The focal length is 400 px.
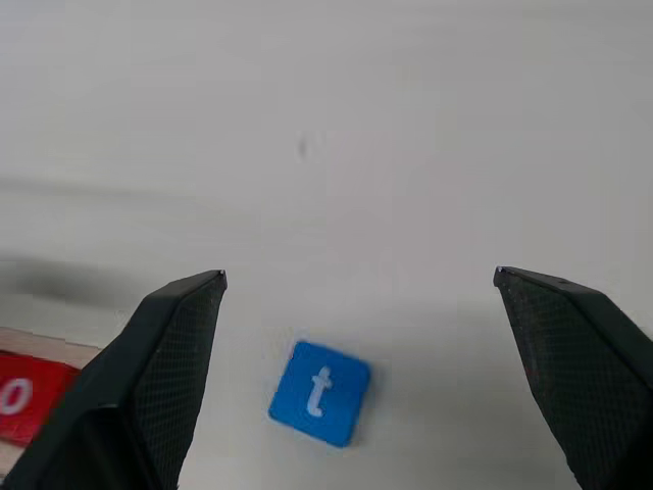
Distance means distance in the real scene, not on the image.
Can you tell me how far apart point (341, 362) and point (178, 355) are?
96 mm

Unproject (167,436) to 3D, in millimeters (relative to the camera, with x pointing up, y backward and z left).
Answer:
(-32, -67, 26)

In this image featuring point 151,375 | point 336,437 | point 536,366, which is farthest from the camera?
point 336,437

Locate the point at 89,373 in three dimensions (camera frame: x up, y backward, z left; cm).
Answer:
(-1.9, -6.0, 3.5)

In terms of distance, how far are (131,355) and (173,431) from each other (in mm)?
17

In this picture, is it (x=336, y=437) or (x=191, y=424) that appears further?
(x=336, y=437)

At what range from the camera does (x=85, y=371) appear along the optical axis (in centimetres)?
6.1

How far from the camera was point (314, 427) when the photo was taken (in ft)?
0.485

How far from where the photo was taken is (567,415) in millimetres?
74

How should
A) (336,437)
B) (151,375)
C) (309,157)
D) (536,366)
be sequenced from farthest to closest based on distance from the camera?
(309,157) → (336,437) → (536,366) → (151,375)

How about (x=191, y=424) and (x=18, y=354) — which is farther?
(x=18, y=354)

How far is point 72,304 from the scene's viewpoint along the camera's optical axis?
19.6cm

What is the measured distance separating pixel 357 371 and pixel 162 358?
0.102 m

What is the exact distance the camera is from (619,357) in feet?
0.204

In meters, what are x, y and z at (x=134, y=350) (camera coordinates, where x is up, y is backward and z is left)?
(-0.017, -0.063, 0.030)

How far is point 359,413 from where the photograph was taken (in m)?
0.152

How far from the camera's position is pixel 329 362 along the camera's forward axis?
0.518 feet

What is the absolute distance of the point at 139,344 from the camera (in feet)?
0.212

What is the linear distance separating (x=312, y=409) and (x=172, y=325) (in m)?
0.096

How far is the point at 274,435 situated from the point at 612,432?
0.379 ft

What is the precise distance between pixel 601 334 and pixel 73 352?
0.193m

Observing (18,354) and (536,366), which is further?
(18,354)

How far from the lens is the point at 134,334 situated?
0.219 ft
